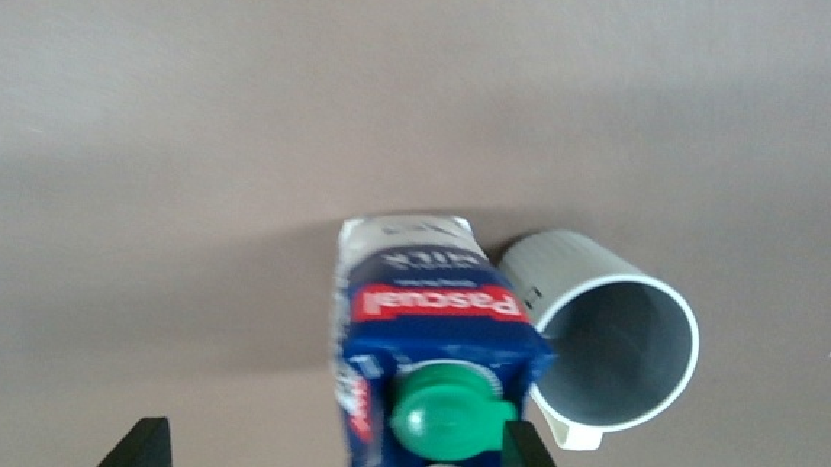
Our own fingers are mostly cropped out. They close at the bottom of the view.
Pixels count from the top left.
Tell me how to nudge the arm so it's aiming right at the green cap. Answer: Right by 3.3 cm, then up by 1.2 cm
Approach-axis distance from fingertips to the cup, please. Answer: 15.9 cm
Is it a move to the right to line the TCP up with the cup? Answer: Yes
